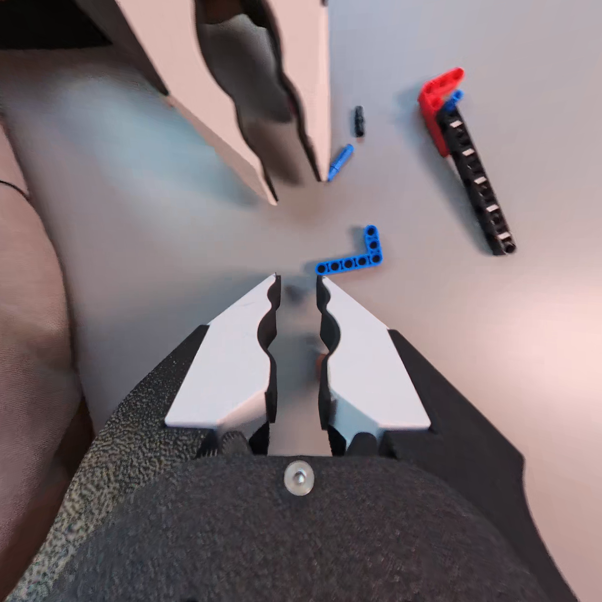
The photo places pixel (x=466, y=137) at a depth of 5.2 inches.
From pixel (x=211, y=14) to pixel (x=466, y=137) it is 5.9 inches.
Along the camera's viewing axis, pixel (x=186, y=50) is 3.9 inches out.
Seen from the camera, of pixel (x=211, y=14) and pixel (x=6, y=191) the further one is pixel (x=6, y=191).
Pixel (x=420, y=259) has a depth from the camera of 5.9 inches.
